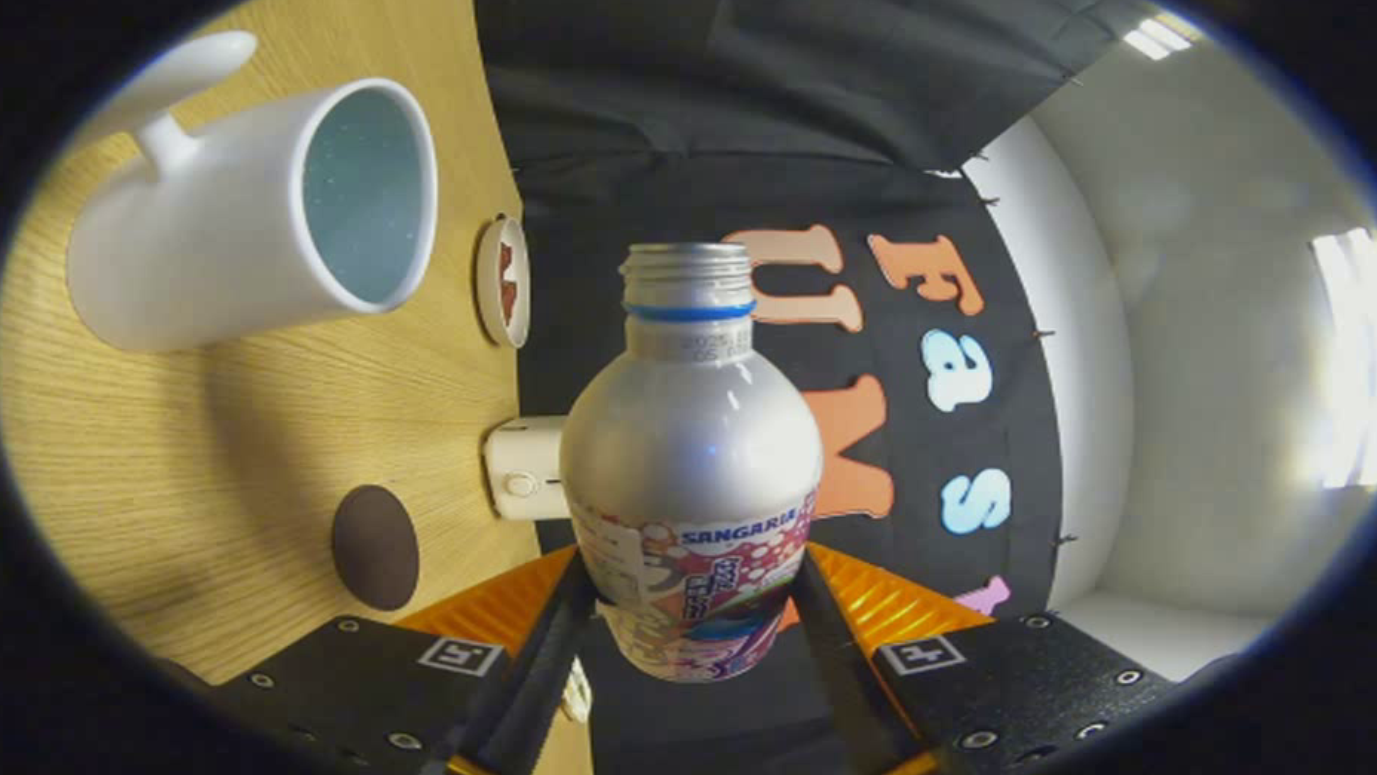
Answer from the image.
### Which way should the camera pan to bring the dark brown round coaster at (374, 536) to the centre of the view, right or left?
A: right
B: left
B

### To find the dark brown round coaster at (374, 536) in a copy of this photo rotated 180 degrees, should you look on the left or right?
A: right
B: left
A

